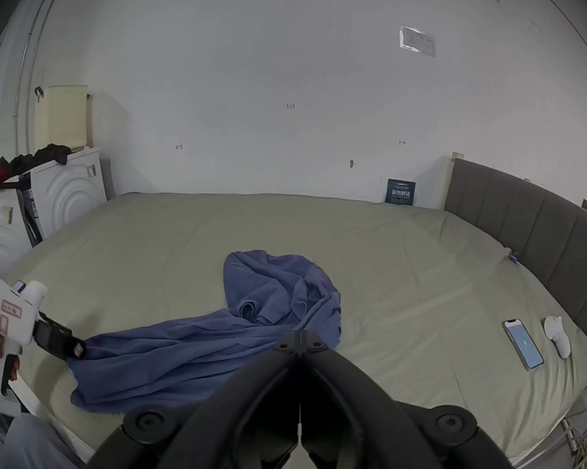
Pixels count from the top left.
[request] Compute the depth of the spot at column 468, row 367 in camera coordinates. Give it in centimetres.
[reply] About 24.7 centimetres.
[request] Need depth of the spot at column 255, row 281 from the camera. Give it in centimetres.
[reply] About 44.2 centimetres.
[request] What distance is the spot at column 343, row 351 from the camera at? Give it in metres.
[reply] About 0.311 metres.
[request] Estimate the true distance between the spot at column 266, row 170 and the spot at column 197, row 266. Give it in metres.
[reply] About 0.767 metres.
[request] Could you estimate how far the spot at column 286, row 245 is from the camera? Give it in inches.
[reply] About 24.1 inches.
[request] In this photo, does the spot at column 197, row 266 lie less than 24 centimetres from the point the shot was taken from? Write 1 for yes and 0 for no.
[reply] 0
